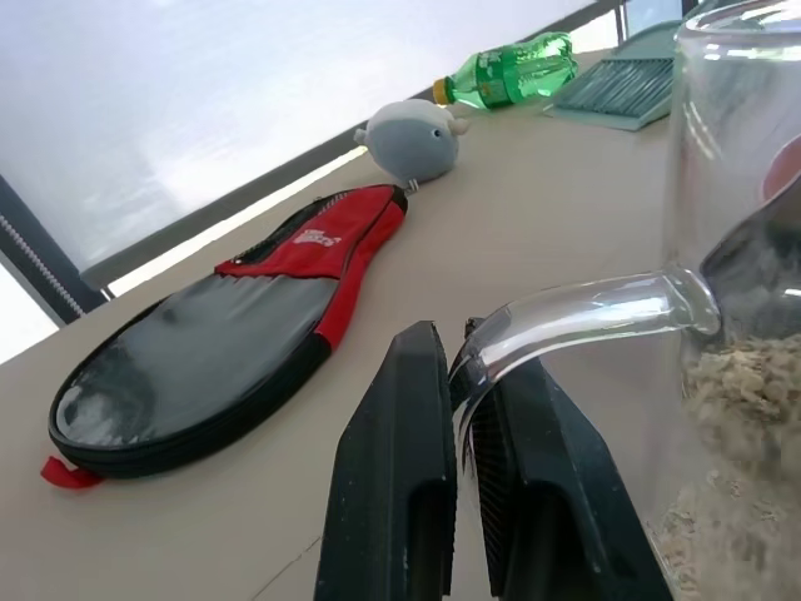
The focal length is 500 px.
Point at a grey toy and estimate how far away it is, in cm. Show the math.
Pixel: (413, 134)
Endpoints: (385, 106), (449, 171)
Apparent size = √((449 − 385)² + (171 − 106)²) = 91 px
Real size ≈ 7.8 cm
Depth = focal length × real size / apparent size = 500 × 7.8 / 91 = 42.9 cm
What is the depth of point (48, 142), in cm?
55.8
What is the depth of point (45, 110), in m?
0.550
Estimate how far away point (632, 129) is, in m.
0.386
